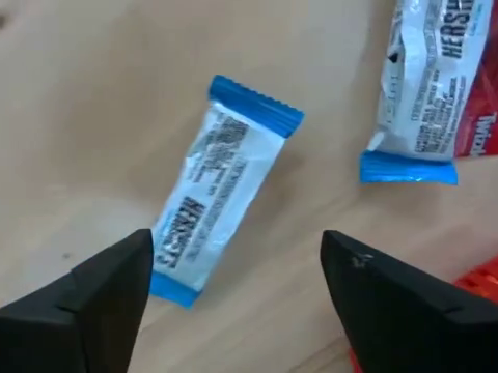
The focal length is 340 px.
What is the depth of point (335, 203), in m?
0.14
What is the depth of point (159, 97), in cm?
12.8
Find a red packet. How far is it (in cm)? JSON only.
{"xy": [496, 93], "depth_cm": 12.6}
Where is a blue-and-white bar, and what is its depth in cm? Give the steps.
Pixel: (214, 189)
Opposite edges: (169, 301), (260, 93)
Size in pixels = sqrt((260 - 169)**2 + (301 - 93)**2) = 227 px
True size ~ 8.3 cm
Depth = focal length * true size / size in pixels = 340 * 8.3 / 227 = 12.4 cm
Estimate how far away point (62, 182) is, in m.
0.14
